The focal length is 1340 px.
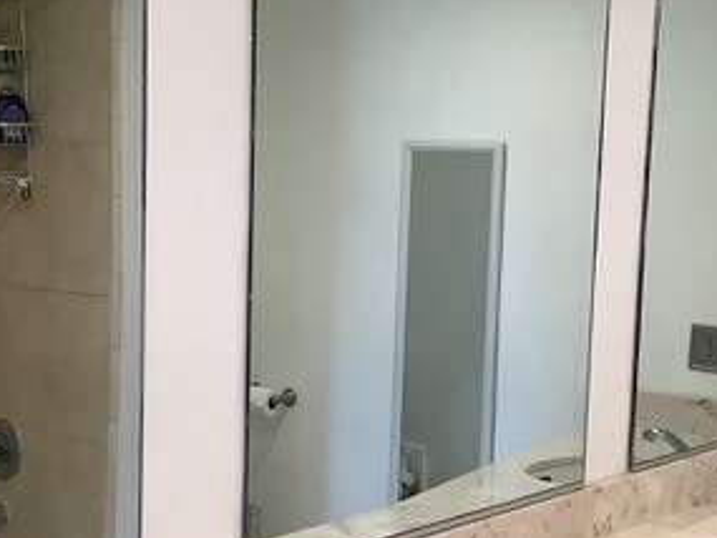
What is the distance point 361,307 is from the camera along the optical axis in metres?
2.65

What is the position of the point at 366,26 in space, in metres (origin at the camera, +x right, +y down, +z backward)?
(0.02, -0.46, -2.60)

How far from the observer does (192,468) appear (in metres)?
1.78

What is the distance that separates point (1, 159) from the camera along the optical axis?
85.7 inches

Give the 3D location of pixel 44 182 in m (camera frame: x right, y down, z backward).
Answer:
(-0.48, -0.13, -2.07)

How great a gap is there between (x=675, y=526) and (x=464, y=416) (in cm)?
48

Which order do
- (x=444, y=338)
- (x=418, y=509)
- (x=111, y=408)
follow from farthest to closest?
1. (x=444, y=338)
2. (x=418, y=509)
3. (x=111, y=408)

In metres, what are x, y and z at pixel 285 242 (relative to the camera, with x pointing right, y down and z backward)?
(-0.12, -0.04, -2.15)

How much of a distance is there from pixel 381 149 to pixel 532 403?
0.59 m

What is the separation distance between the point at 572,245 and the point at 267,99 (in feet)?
3.16

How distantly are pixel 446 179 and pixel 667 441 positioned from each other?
0.72 meters

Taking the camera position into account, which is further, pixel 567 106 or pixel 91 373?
pixel 567 106

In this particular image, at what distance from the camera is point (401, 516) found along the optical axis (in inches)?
88.7

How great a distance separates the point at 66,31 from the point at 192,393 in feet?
1.97

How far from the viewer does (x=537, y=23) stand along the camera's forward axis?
2.77 meters

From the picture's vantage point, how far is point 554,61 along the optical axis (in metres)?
2.75

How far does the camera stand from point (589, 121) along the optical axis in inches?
104

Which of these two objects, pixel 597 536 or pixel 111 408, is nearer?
pixel 111 408

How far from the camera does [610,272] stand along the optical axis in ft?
8.64

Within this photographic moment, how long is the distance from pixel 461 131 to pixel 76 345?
114cm

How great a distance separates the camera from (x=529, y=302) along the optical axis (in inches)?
110

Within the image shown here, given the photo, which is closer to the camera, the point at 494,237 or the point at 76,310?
the point at 76,310

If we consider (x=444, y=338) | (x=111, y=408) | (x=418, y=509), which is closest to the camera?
(x=111, y=408)
